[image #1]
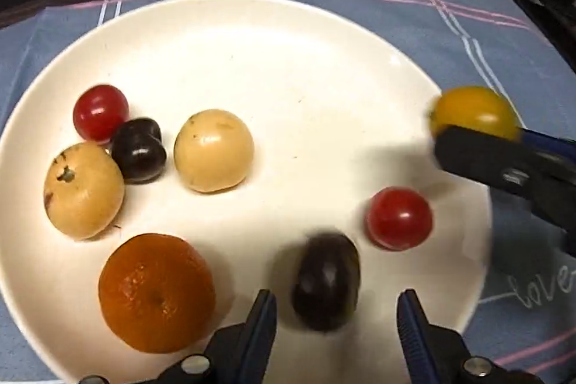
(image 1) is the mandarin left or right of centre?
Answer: left
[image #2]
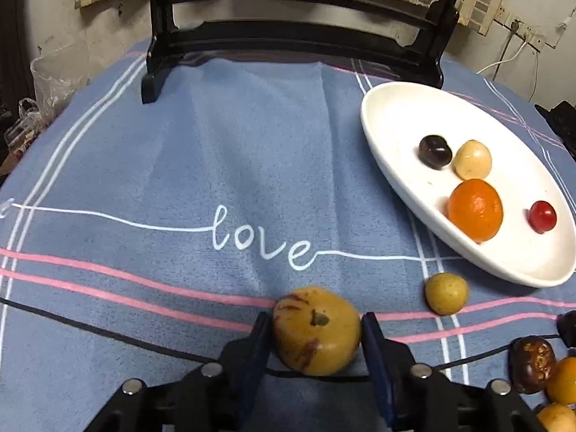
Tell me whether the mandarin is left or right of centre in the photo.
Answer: right
